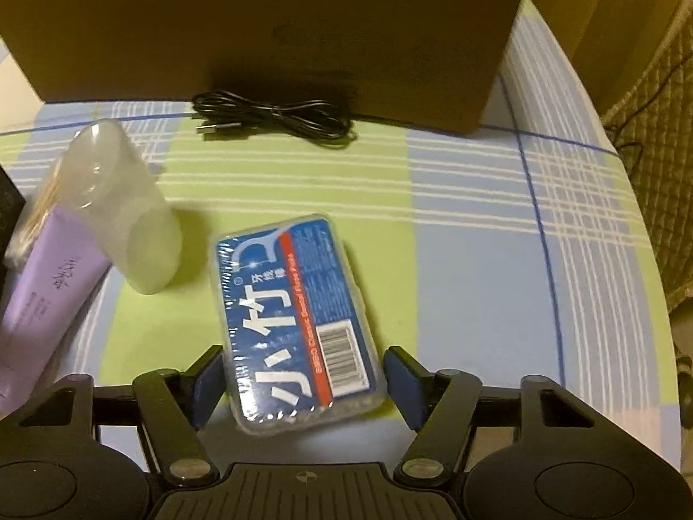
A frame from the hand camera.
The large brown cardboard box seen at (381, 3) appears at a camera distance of 15.6cm.
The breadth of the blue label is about 4.3cm.
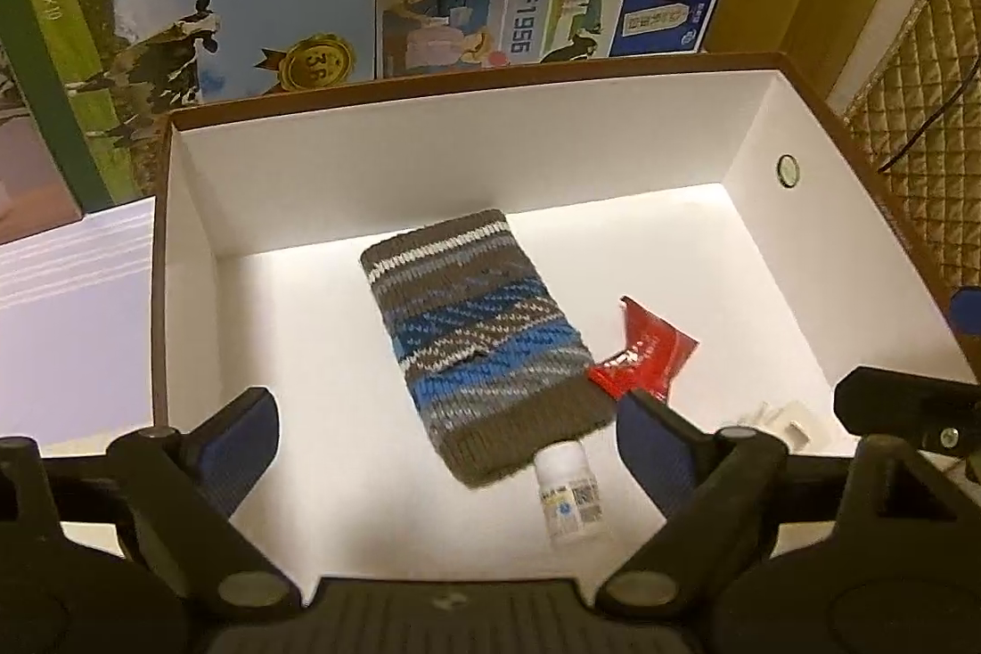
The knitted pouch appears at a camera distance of 32.5cm.
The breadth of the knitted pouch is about 8.8cm.
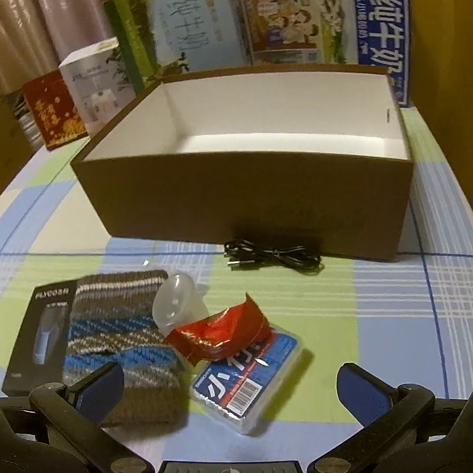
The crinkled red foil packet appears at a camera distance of 23.9cm.
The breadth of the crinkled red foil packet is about 3.2cm.
